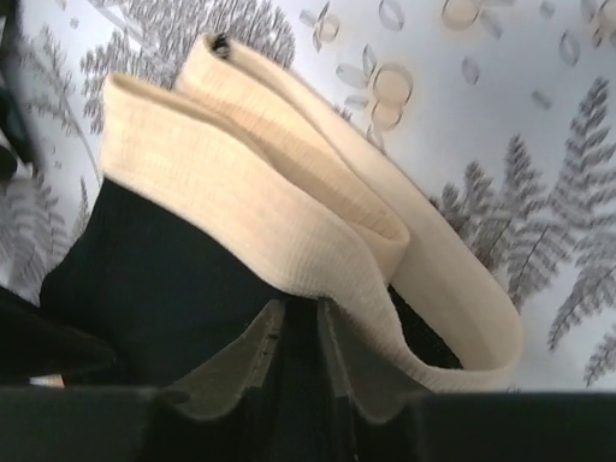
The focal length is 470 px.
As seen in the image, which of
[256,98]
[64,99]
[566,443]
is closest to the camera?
[566,443]

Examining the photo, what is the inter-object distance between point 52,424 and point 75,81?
18.4 cm

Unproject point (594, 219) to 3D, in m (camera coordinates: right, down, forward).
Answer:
(0.070, -0.003, 0.114)

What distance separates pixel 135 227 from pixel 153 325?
41 mm

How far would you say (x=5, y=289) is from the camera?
0.192 meters

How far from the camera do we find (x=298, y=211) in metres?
0.135

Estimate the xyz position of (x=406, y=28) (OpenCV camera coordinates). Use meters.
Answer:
(0.025, -0.052, 0.124)

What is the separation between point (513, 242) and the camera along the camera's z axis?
0.409ft

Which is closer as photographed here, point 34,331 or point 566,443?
point 566,443

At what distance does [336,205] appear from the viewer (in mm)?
138

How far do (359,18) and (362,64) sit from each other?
0.012 m

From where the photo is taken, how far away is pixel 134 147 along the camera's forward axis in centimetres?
14.6

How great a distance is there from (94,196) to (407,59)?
140mm

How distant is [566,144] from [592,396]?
95 millimetres

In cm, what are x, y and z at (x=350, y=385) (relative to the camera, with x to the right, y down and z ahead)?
(0.7, 2.7, 8.1)

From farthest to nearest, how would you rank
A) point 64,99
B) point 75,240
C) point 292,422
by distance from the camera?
point 75,240 > point 64,99 > point 292,422

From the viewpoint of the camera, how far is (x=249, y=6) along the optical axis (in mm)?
143

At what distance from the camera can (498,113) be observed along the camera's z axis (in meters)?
0.119

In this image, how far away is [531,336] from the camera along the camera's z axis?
0.128 metres

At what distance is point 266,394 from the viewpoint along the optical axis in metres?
0.084

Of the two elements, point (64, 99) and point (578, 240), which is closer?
point (578, 240)

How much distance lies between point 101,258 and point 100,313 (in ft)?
0.087

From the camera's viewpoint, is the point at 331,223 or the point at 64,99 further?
the point at 64,99
